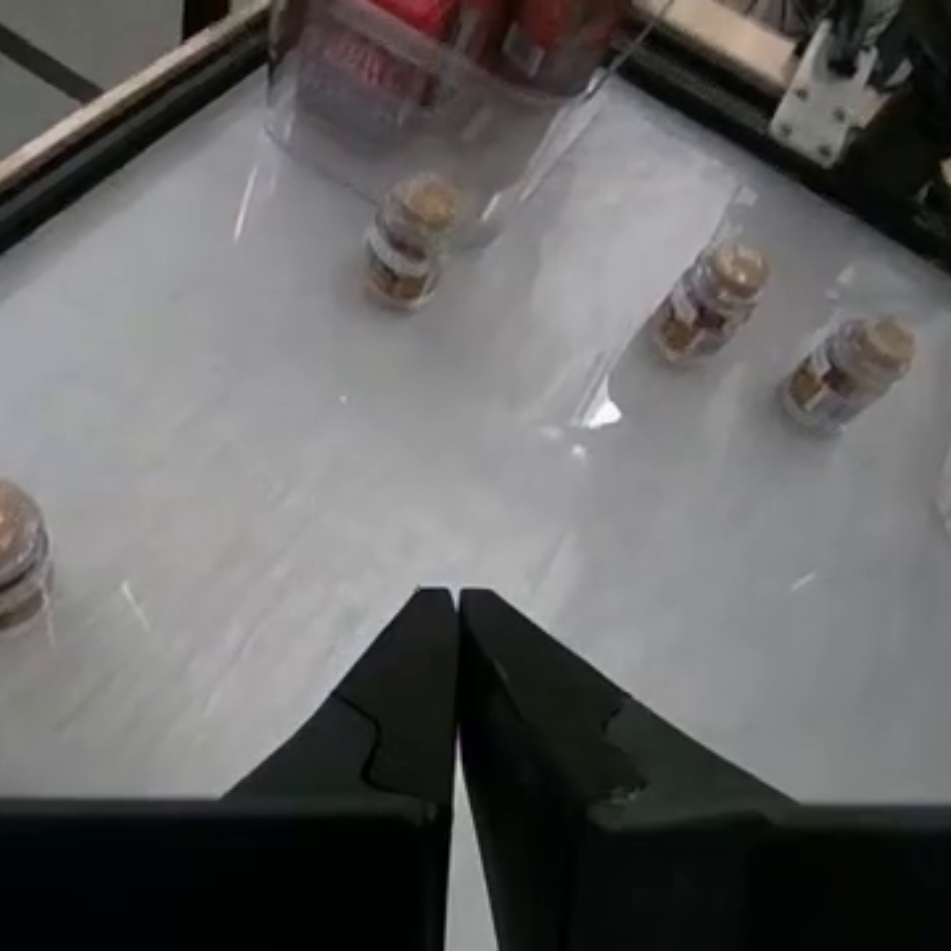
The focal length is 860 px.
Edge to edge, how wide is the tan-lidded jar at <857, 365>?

Approximately 41 millimetres.

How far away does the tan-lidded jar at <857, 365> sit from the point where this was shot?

It's about 434 millimetres away.

